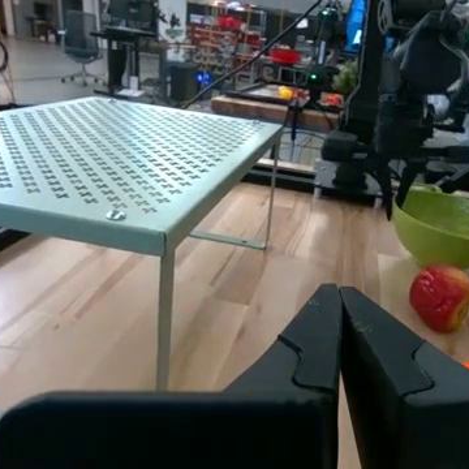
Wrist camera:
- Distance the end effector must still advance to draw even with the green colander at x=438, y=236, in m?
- roughly 0.354 m
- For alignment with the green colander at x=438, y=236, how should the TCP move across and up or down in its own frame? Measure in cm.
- 14.8 cm to the right, 10.6 cm down
